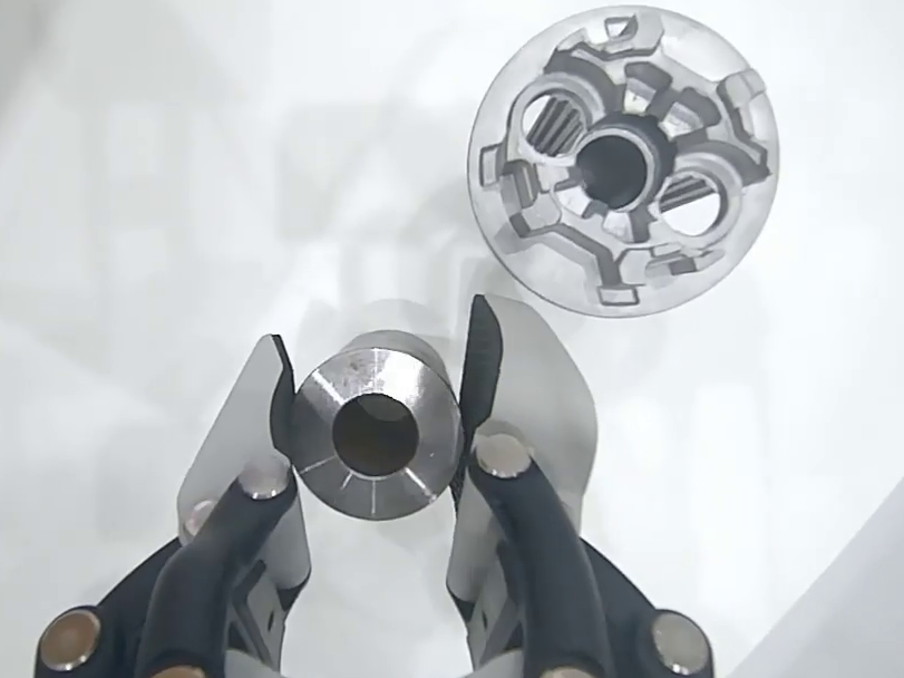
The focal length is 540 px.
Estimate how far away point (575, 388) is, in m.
0.100
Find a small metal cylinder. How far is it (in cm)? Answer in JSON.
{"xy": [377, 438], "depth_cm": 10.5}
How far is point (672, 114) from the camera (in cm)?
9.6
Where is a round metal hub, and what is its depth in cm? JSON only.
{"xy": [621, 161], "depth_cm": 9.8}
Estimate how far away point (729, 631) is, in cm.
16.0
